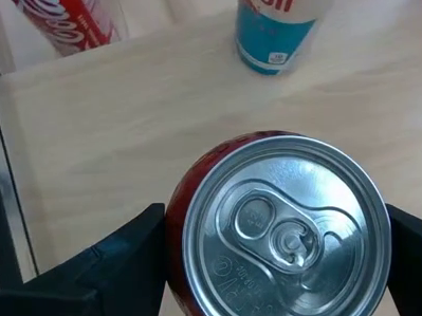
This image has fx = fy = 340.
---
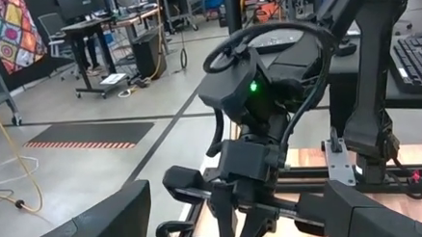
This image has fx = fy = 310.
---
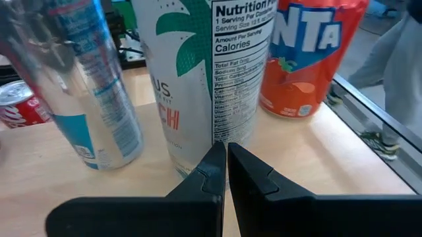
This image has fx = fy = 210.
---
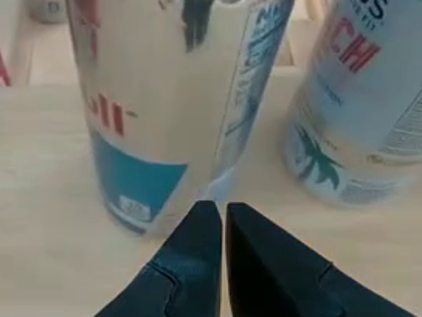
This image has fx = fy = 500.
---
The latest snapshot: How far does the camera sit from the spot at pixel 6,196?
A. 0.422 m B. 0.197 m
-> B
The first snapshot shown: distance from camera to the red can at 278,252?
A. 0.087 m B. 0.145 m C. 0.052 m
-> A
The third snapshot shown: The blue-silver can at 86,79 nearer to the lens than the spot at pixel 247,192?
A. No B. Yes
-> A
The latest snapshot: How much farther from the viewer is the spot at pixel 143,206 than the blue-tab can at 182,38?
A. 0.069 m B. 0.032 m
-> A
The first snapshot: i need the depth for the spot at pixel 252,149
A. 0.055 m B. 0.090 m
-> B
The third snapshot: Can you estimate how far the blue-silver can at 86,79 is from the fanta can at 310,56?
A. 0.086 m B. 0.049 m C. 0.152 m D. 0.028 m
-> C
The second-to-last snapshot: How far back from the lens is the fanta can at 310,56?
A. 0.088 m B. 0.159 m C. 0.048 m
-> B
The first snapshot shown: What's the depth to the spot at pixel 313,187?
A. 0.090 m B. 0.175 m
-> A
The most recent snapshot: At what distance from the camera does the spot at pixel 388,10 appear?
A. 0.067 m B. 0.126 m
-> B
